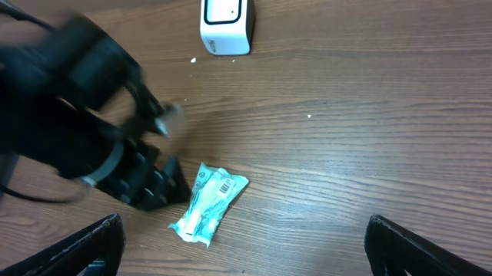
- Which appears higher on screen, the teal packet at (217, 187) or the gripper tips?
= the teal packet at (217, 187)
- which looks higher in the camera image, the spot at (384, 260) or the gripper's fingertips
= the gripper's fingertips
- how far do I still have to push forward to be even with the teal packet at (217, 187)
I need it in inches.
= 9.6
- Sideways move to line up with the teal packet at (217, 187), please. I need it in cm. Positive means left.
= +4.1
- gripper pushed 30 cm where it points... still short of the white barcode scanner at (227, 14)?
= yes
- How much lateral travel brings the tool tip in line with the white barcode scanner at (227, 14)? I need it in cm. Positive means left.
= +3.1
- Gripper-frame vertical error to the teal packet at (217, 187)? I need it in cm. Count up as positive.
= -15.9
